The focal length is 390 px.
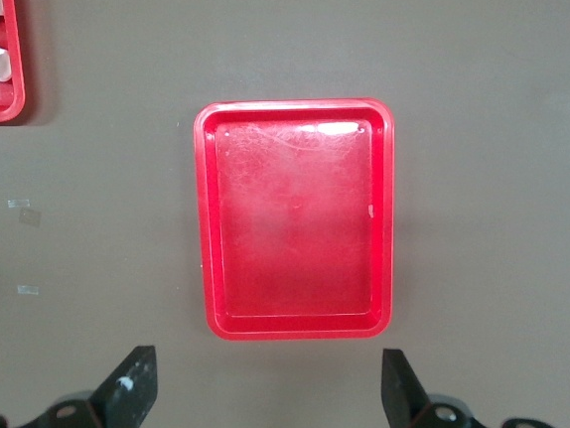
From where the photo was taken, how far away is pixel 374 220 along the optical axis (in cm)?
54.6

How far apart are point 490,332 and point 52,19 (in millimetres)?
770

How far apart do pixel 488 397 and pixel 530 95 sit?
0.459 metres

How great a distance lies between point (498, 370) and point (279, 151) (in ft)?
1.559

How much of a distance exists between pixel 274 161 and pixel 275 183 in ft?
0.101

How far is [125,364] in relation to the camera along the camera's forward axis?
13.3cm

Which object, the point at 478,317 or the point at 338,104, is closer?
the point at 338,104

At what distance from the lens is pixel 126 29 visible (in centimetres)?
52.7

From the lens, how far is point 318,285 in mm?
568

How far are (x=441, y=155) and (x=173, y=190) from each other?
0.384 meters

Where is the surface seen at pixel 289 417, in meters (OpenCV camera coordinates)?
(0.007, 0.324, 0.606)

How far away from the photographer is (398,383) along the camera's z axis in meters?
0.122

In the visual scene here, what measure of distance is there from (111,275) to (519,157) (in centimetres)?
61.8

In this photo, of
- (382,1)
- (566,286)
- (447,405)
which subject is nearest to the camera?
(447,405)

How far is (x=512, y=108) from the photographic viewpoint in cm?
51.9

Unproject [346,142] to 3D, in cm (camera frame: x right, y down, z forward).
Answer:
(8.6, -10.0, 53.6)

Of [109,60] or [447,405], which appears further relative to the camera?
[109,60]

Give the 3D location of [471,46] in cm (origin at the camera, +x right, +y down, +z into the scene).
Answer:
(25.2, -22.8, 51.0)

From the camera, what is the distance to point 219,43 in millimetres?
525

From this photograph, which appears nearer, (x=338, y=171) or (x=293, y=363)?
(x=338, y=171)

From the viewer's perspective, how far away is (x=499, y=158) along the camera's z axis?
1.739ft

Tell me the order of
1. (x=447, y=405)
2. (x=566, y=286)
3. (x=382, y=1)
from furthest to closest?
(x=566, y=286), (x=382, y=1), (x=447, y=405)

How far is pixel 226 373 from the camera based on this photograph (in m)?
0.598
